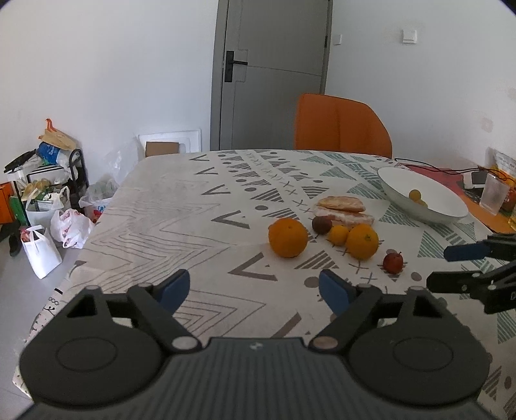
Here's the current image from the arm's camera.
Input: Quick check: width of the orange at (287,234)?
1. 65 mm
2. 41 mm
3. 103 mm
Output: 2
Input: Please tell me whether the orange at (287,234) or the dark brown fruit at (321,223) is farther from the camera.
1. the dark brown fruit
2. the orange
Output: 1
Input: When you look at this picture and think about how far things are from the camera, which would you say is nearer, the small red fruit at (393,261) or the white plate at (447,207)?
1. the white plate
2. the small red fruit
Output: 2
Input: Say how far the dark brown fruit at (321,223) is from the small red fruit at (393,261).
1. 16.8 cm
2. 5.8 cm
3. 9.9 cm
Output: 3
